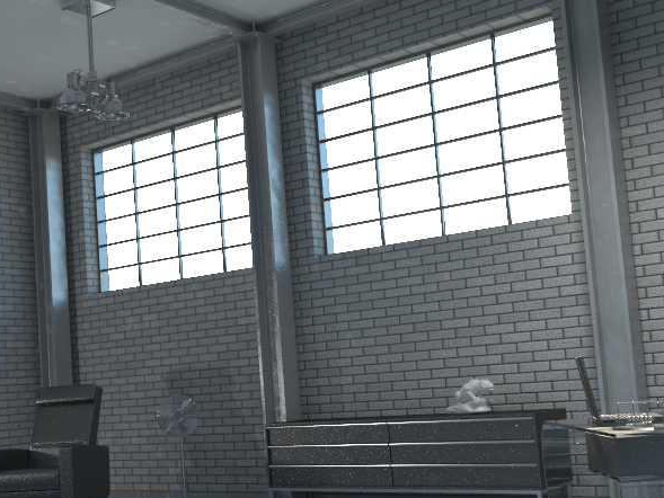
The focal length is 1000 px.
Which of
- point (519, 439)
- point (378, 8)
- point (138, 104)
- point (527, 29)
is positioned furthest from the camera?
point (138, 104)

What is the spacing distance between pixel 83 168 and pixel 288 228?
274cm

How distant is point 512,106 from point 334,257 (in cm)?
183

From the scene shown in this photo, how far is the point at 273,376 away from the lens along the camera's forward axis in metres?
8.14

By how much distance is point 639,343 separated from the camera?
6525 mm

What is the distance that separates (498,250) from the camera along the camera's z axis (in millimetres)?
7297

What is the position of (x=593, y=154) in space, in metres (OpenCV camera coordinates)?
(1.72, -0.62, 6.72)

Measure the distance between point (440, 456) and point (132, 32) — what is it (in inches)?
170

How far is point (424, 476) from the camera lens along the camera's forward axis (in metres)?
6.93

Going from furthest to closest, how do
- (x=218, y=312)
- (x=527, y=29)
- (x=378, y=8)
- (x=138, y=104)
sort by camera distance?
1. (x=138, y=104)
2. (x=218, y=312)
3. (x=378, y=8)
4. (x=527, y=29)

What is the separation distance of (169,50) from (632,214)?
170 inches

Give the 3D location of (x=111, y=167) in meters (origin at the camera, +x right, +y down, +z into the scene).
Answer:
(-2.23, -0.83, 10.03)

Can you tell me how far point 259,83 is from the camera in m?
8.31

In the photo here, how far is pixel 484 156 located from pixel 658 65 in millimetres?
1434

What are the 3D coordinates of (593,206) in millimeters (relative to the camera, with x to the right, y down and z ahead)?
(1715, -275, 6692)

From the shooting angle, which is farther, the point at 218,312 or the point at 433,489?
the point at 218,312

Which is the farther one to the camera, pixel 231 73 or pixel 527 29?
pixel 231 73

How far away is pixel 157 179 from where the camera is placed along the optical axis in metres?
9.63

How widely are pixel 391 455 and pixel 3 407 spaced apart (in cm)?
426

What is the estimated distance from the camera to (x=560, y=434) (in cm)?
489

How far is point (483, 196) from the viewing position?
25.0 feet

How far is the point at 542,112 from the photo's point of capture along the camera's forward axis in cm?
739
